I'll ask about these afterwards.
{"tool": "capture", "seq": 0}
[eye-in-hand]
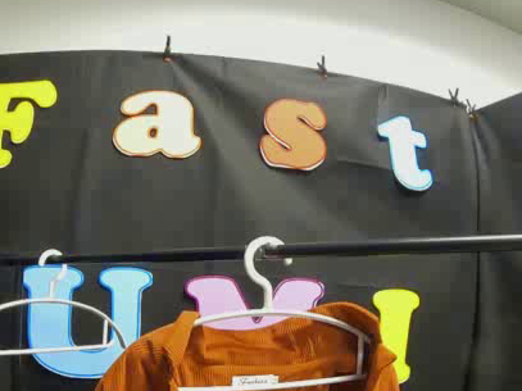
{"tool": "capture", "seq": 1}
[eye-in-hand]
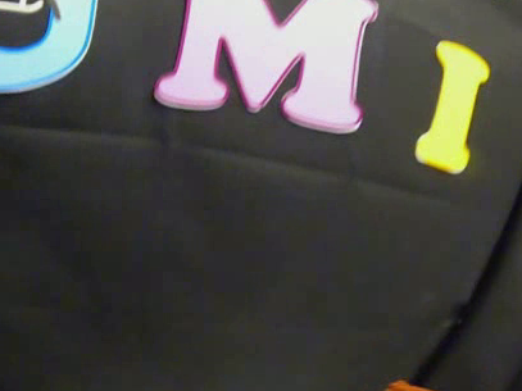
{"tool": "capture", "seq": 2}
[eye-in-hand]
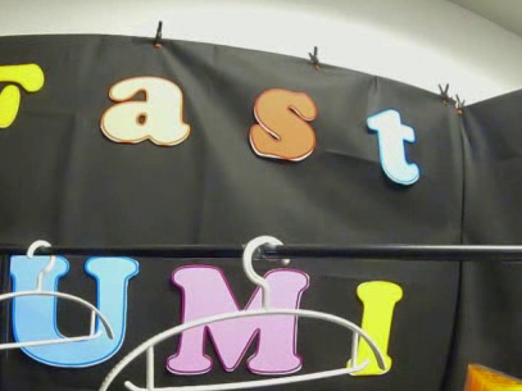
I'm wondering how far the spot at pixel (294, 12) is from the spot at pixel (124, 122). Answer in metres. 0.813
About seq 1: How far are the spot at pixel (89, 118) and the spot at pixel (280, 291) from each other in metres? 0.473
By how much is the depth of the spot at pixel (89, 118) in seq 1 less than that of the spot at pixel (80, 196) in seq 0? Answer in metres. 0.427
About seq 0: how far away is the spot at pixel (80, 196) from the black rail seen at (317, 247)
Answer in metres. 0.750
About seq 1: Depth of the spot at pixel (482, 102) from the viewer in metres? 0.784
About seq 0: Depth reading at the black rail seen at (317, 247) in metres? 0.459
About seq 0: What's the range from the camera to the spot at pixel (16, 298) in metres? 0.854
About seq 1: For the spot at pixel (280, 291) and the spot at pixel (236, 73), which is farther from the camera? spot at pixel (280, 291)
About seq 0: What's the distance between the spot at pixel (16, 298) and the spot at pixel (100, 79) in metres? 0.746
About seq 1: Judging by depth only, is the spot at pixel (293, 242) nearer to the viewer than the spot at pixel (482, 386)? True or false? true
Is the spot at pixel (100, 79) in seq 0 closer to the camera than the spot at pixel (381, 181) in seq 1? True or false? false
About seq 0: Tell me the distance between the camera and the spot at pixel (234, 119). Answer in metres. 1.169
